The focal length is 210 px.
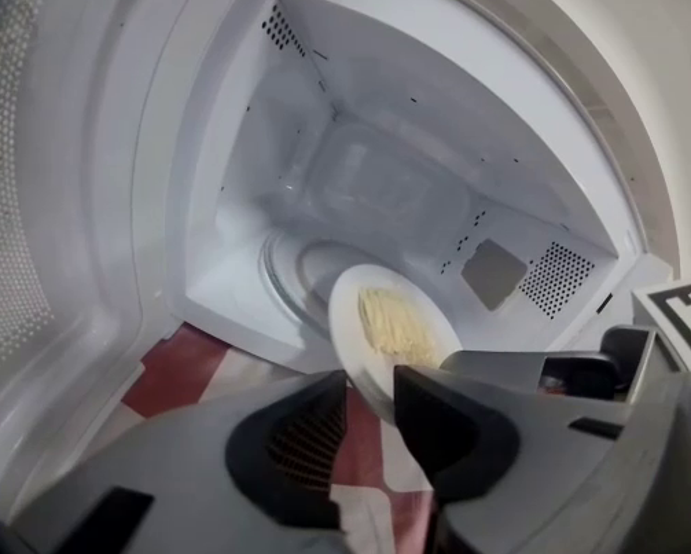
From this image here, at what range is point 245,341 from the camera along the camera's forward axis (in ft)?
0.46

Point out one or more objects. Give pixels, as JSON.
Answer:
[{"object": "glass turntable", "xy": [301, 266]}, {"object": "plate", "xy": [346, 316]}]

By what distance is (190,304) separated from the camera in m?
0.12

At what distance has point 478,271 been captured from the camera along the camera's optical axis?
257mm

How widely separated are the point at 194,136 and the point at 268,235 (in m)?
0.15

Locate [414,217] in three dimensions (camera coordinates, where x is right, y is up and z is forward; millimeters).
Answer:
(118, 102, 334)

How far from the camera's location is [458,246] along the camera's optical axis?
32.8 centimetres

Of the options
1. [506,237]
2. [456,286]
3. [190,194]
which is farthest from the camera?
[456,286]

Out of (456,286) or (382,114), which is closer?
(382,114)

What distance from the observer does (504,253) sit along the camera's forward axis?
0.22m

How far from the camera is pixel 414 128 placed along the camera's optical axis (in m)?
0.21

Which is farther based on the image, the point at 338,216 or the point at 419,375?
the point at 338,216

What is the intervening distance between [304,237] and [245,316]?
0.14 meters

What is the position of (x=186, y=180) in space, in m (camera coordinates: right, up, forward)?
(-0.078, 0.045, 0.081)

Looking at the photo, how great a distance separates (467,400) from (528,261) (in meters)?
0.20

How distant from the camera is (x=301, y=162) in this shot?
0.882 feet

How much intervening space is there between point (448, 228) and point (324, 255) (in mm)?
235

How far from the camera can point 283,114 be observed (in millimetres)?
159
